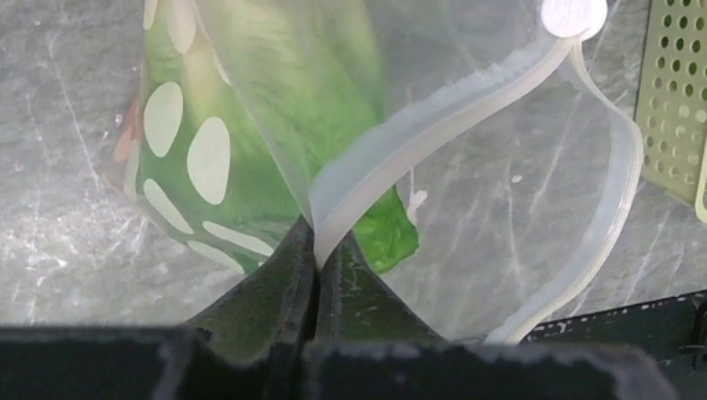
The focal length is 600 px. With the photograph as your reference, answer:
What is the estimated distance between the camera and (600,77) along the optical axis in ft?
1.455

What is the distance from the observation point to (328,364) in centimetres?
3.5

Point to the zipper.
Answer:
(465, 112)

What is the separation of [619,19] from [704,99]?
0.285 feet

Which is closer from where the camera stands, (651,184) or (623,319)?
(651,184)

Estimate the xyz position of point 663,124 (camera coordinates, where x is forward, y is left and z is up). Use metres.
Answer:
(0.431, -0.228, 0.056)

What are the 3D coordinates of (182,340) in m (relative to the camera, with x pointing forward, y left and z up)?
(0.036, 0.010, -0.008)

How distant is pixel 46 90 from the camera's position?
35.4cm

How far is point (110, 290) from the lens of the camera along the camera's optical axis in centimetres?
40.9

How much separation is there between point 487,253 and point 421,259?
0.056 m

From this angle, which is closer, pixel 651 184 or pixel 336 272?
pixel 336 272

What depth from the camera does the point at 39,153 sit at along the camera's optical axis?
366 mm

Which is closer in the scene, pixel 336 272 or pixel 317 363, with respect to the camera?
pixel 317 363

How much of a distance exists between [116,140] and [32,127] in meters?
0.049

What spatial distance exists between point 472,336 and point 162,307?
24.6 cm

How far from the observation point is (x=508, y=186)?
0.457m

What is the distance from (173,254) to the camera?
41.1cm

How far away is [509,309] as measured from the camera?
497 millimetres
